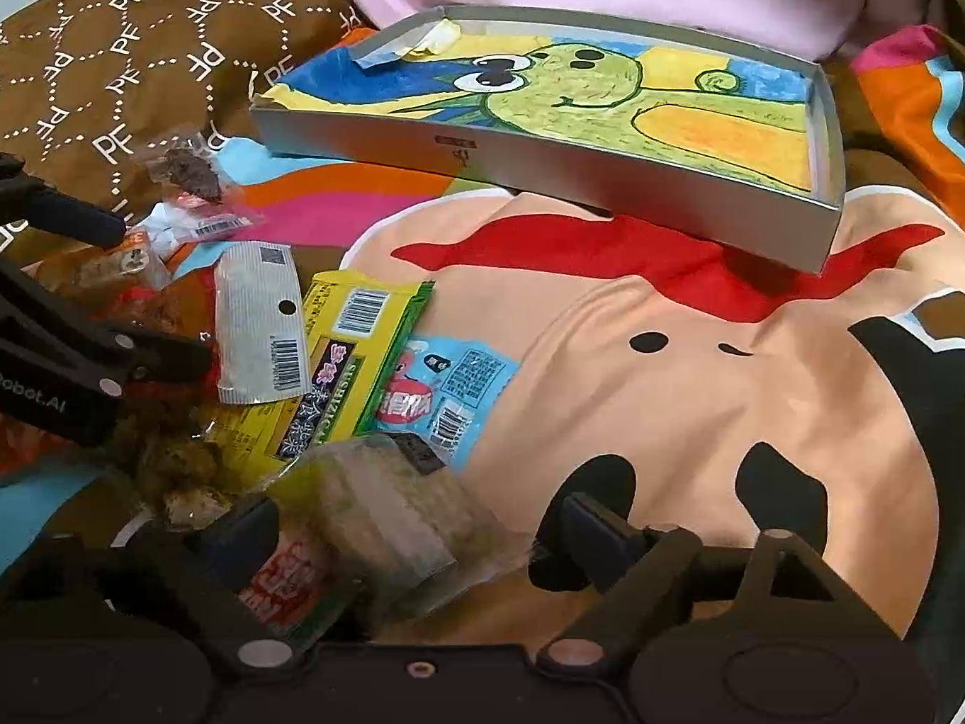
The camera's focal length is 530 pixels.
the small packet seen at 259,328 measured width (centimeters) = 3.6
